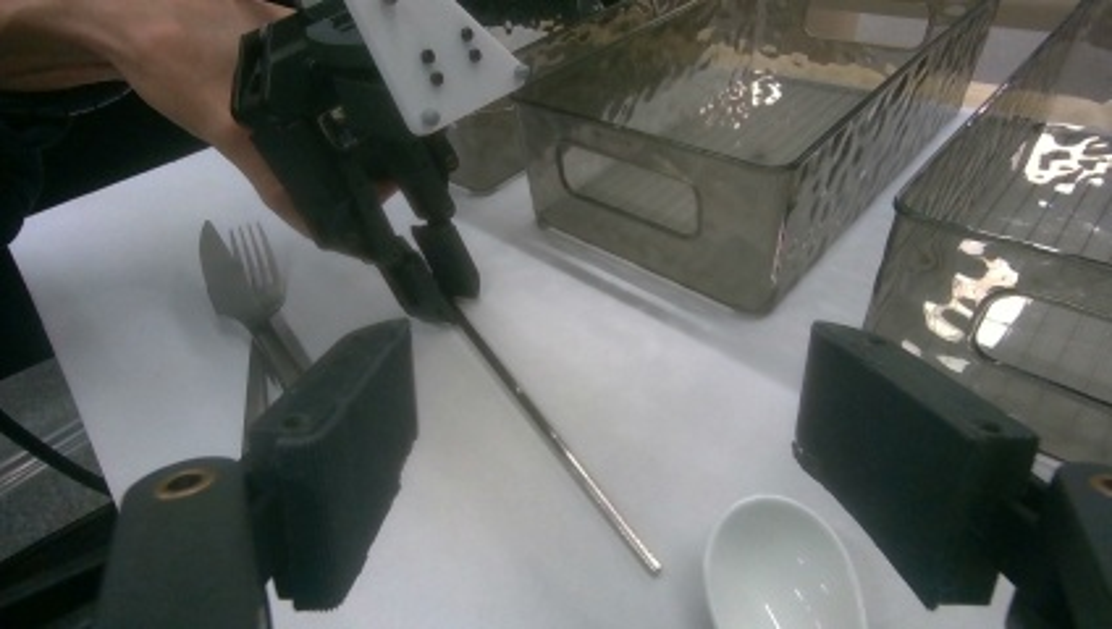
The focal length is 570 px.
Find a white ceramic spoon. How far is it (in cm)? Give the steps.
Location: (782, 572)
Opposite edges: (704, 562), (851, 562)
Span in pixels = 851 − 704 = 147 px
Physical span ≈ 4.2 cm
Distance = focal length × physical span ÷ span in pixels = 570 × 4.2 ÷ 147 = 16.3 cm
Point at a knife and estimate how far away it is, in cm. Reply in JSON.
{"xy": [216, 268], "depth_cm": 31.9}
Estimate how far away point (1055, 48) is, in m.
0.279
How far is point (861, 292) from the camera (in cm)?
26.3
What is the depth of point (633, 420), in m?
0.227
